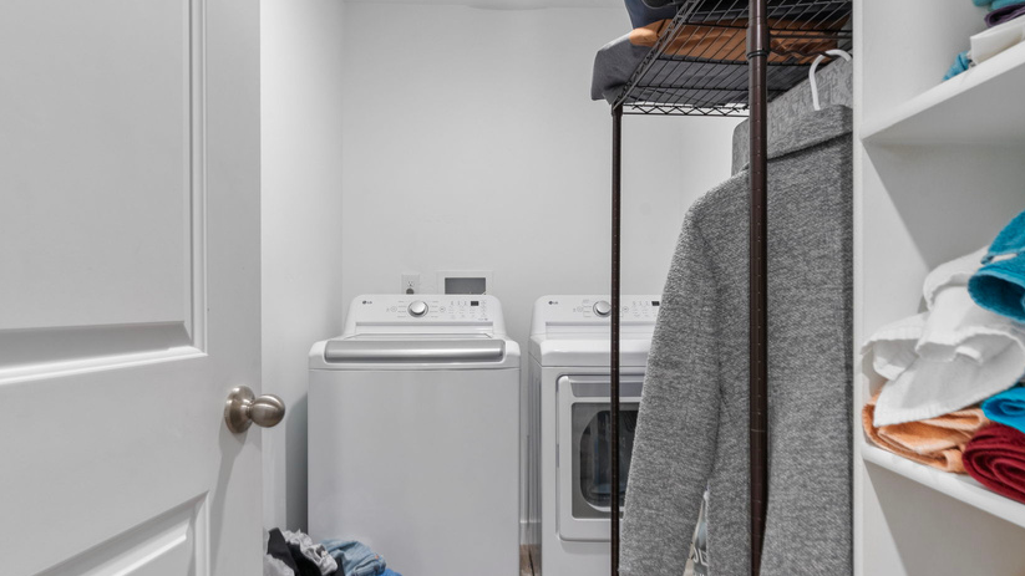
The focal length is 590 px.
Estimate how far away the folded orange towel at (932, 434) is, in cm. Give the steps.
Edges: (862, 408), (988, 422)
Real size: about 13.0 cm
Size in pixels = sqrt((988 - 862)^2 + (422 - 408)^2) = 127 px
Distance = focal length * real size / size in pixels = 590 * 13.0 / 127 = 60.4 cm
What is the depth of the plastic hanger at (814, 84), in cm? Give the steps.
Edges: (849, 53), (813, 109)
Real size: about 10.3 cm
Size in pixels = sqrt((849 - 813)^2 + (109 - 53)^2) = 67 px
Distance = focal length * real size / size in pixels = 590 * 10.3 / 67 = 90.7 cm
